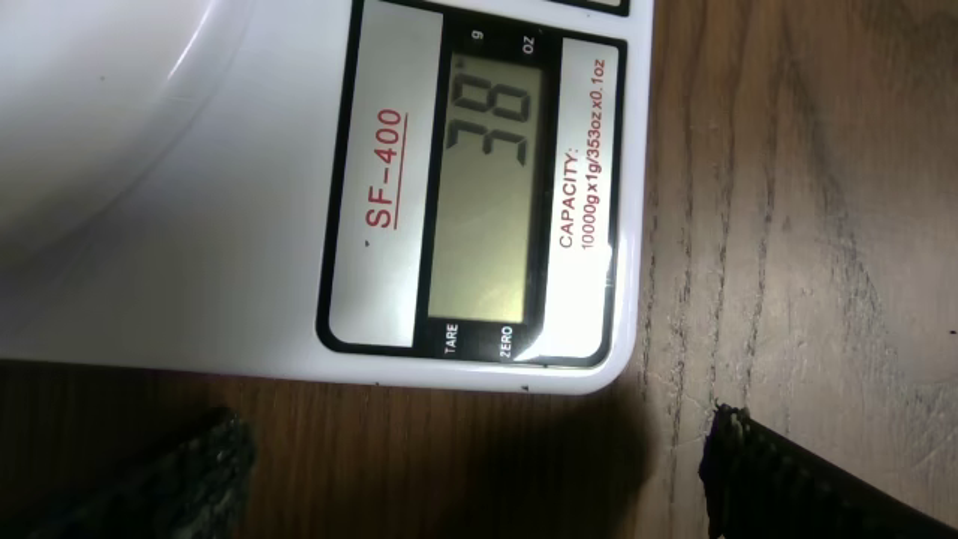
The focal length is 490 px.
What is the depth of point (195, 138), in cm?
8.6
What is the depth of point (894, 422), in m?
0.118
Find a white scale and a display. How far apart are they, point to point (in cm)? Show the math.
White scale: at (321, 181), depth ≈ 8.9 cm
Display: at (494, 105), depth ≈ 9.7 cm
Offset in the image plane ≈ 3.6 cm
Depth offset = 9.7 - 8.9 = 0.8 cm
Distance = √(offset in the image plane² + depth offset²) = √(3.6² + 0.8²) = 3.7 cm
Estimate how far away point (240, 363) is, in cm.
8.6
